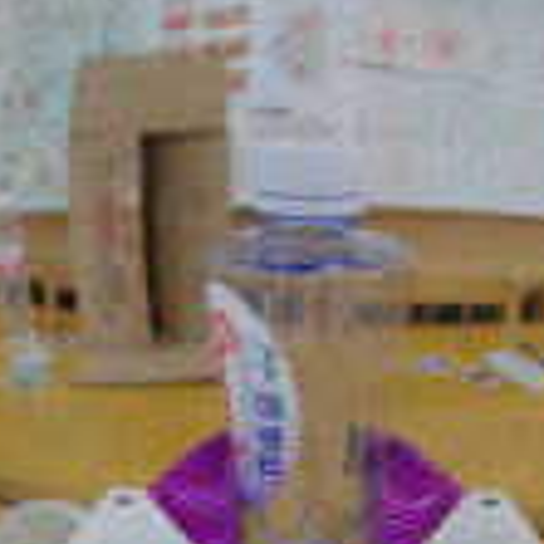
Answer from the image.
### Which object has the greater depth, the point at (105,213) or the point at (31,399)? Tell me briefly.
It's the point at (105,213).

### How much distance separates the camera from the point at (173,276)? I need it in millimetres. Tell me briefly.
Maybe 588 mm.

### Which is the more faraway one, the point at (31,360) or the point at (36,46)? Tell me briefly.
Looks like the point at (36,46).

